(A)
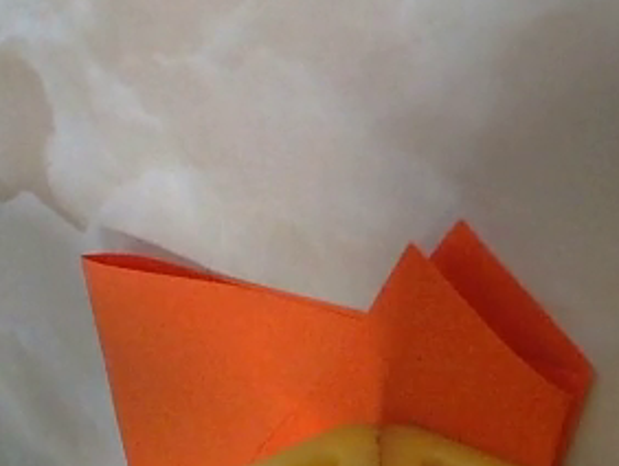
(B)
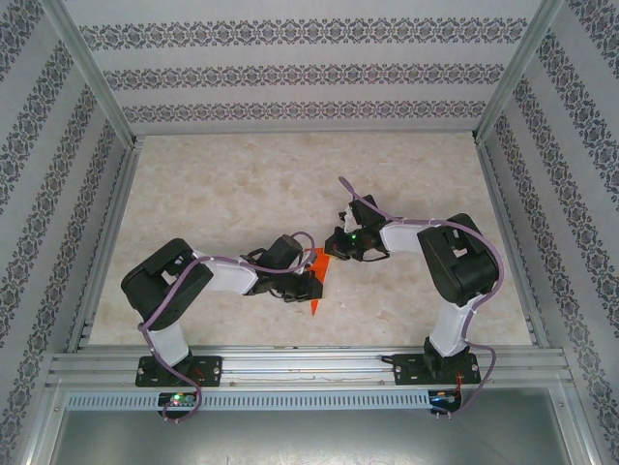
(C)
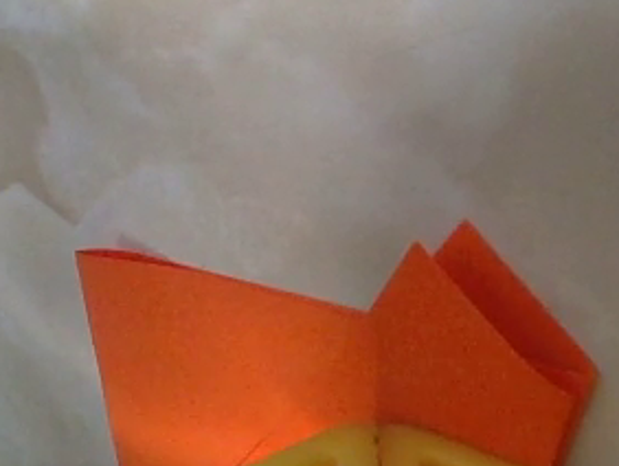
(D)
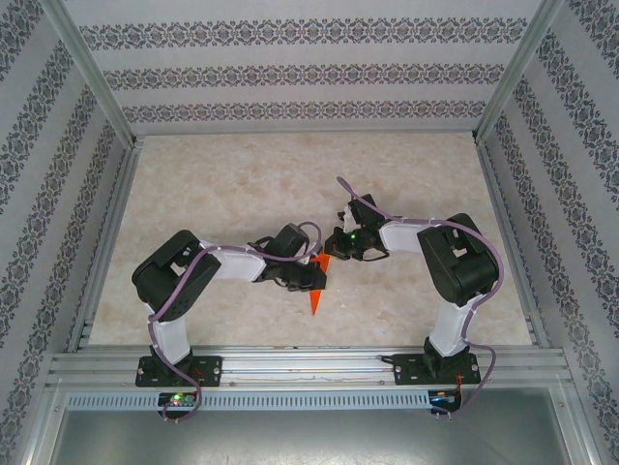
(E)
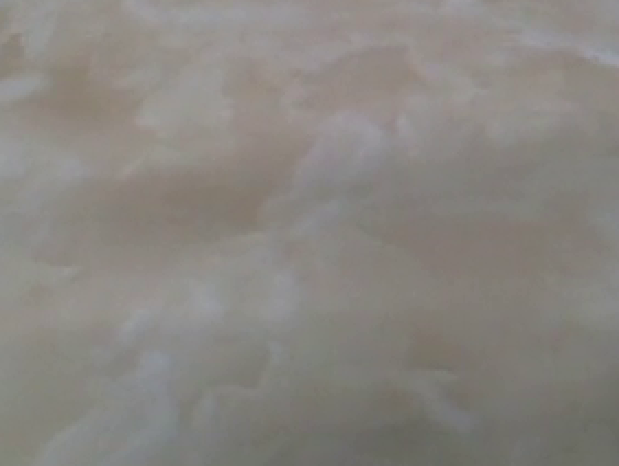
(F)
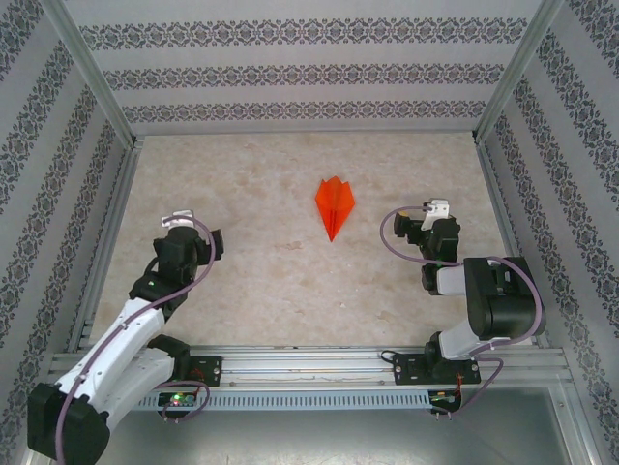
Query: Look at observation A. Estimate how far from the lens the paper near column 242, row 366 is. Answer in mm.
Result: around 109 mm
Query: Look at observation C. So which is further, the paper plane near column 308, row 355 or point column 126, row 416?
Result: point column 126, row 416
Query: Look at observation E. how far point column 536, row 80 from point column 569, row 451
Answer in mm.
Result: around 110 mm
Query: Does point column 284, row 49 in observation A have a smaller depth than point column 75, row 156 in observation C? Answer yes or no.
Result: yes
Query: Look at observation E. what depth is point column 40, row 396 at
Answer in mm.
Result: around 197 mm
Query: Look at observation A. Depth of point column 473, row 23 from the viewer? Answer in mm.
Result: around 69 mm
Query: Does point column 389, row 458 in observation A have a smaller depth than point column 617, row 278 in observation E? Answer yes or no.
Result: yes
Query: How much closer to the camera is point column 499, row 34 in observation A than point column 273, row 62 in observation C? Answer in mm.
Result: 21 mm
